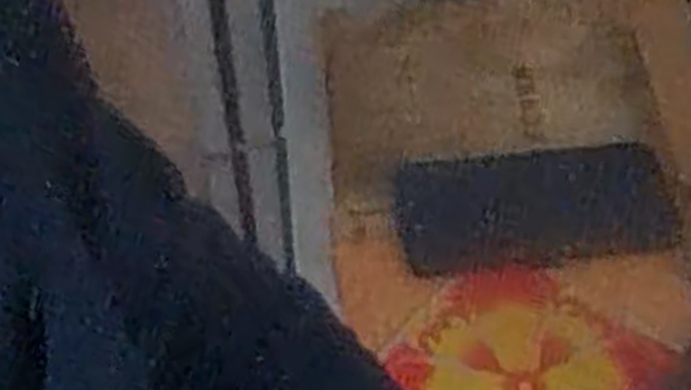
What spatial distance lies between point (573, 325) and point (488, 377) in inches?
2.39

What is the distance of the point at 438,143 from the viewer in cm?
68.7

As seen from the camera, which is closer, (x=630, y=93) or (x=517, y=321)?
(x=517, y=321)

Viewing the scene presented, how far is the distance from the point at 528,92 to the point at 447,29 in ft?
0.286

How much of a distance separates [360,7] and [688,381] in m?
0.381

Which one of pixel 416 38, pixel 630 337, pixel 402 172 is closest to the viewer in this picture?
pixel 630 337

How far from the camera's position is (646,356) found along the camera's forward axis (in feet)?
1.855

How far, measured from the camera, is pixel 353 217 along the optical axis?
64.2cm

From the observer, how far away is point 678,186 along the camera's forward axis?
2.082 ft

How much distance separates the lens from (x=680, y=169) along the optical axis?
63.9 centimetres

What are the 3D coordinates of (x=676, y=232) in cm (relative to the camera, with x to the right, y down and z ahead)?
(20.3, 2.3, 61.8)

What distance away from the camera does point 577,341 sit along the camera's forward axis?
57.5 centimetres

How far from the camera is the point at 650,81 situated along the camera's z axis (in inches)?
26.63

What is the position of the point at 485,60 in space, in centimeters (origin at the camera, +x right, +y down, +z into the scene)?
(10.2, -9.7, 73.5)

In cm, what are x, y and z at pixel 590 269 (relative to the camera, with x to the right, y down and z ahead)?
(14.7, 4.5, 60.7)

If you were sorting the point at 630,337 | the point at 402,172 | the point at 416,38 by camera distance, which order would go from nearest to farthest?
the point at 630,337
the point at 402,172
the point at 416,38

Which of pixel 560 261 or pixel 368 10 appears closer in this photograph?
pixel 560 261

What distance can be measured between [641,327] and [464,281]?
10.5 cm

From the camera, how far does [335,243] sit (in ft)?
2.080

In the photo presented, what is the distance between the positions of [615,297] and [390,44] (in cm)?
26.1

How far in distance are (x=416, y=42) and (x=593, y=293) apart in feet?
0.789

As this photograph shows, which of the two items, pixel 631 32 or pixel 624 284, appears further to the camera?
pixel 631 32

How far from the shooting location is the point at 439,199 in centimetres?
65.3
